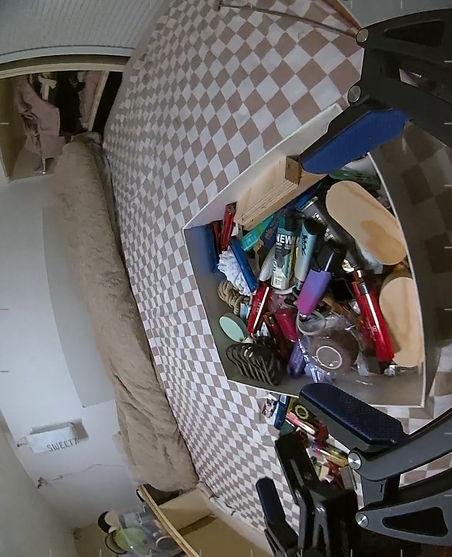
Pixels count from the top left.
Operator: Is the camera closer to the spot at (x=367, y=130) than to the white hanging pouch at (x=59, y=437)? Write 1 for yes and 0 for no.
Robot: 1
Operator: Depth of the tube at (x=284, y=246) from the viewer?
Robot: 26.2 cm
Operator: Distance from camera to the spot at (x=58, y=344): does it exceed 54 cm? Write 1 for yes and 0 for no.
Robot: 1
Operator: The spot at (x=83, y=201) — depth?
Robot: 96.8 cm
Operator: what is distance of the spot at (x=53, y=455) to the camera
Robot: 85.9 cm
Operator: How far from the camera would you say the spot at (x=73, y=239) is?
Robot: 105.3 cm
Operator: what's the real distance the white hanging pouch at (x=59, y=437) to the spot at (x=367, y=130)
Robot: 148.0 cm
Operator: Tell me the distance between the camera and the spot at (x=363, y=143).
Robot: 7.2 cm
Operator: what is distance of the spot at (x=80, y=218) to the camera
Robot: 99.5 cm
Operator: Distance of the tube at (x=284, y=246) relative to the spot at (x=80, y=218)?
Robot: 107.4 cm
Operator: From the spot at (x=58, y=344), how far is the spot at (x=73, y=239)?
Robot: 55.5 cm
